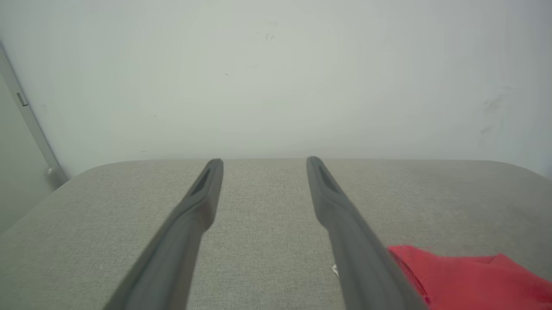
The depth at pixel [246, 235] is 29 centimetres.
As the crow flies, pixel [293, 26] to pixel [68, 36] is 55 centimetres.
Relative to the camera, pixel [110, 171] sits at a depth of 44 centimetres.
In this image, the depth of pixel [319, 72] is roughly 57 centimetres.
From where the picture was taken, pixel [496, 96] is about 62 centimetres away.
